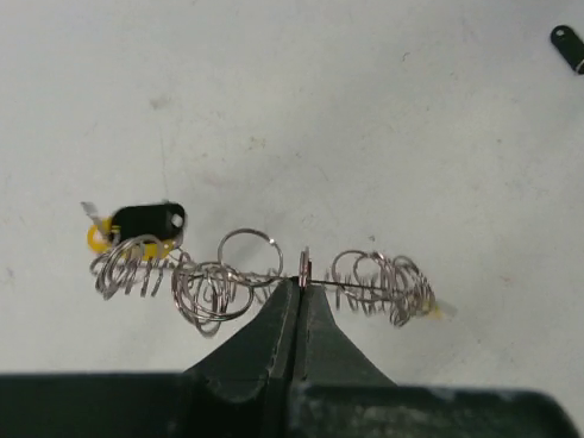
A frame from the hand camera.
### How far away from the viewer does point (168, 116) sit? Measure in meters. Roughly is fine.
Looks like 0.42 m.

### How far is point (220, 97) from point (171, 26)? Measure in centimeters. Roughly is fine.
Looks like 9 cm.

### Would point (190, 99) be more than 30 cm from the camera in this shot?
yes

